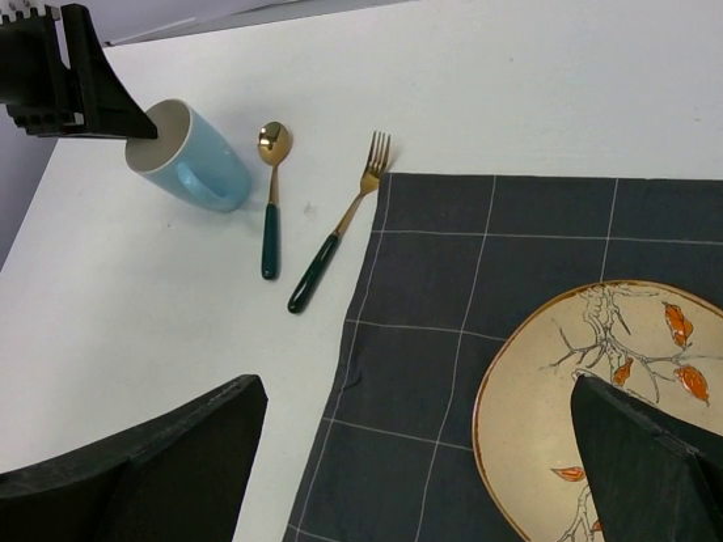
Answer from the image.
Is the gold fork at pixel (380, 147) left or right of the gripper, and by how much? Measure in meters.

For the gold fork at pixel (380, 147): 0.036 m left.

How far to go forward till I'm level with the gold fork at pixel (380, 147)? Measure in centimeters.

Approximately 37.0 cm.

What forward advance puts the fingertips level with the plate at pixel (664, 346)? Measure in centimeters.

Approximately 13.0 cm.

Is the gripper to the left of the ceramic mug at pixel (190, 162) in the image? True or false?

false

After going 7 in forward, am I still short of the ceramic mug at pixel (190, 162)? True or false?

true

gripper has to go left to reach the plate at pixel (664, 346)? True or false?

false

